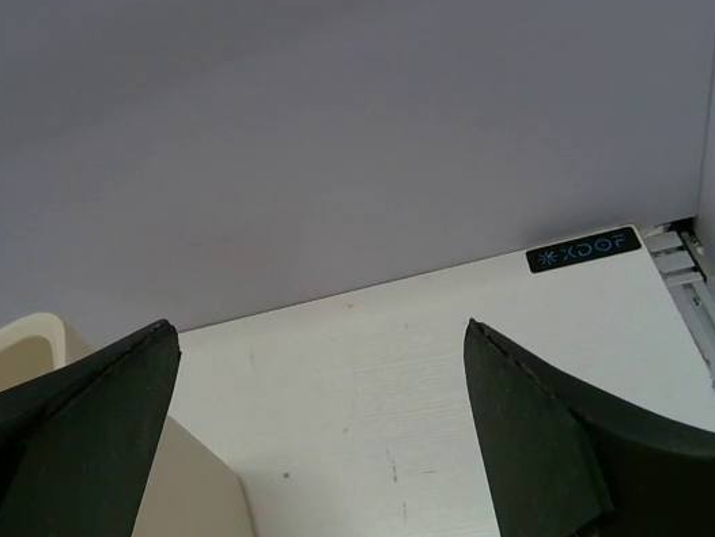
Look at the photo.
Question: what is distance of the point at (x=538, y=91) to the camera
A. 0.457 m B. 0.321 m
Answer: A

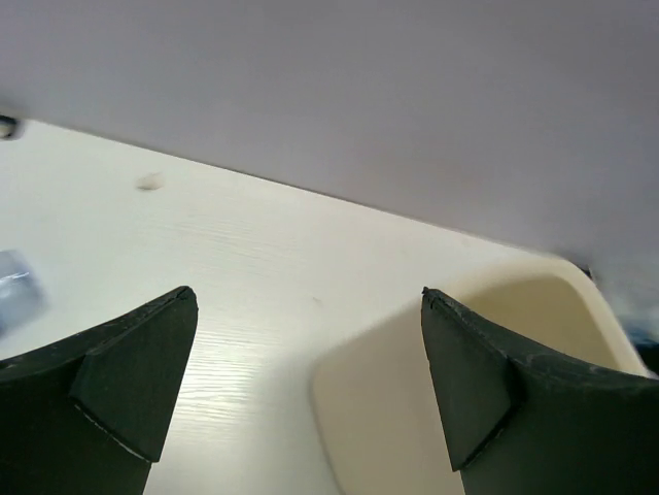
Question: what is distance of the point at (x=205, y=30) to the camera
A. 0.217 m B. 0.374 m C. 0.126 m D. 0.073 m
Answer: B

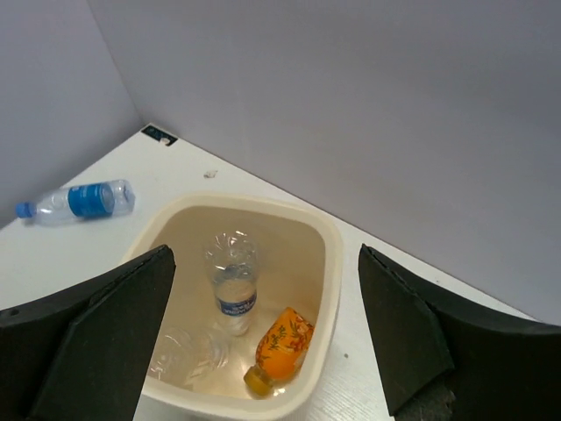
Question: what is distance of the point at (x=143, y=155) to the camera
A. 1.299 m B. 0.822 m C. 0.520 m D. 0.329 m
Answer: B

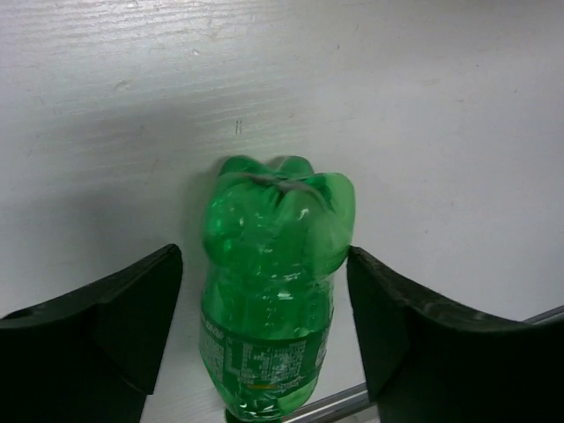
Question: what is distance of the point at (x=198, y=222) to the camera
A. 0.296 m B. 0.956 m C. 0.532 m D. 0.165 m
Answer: D

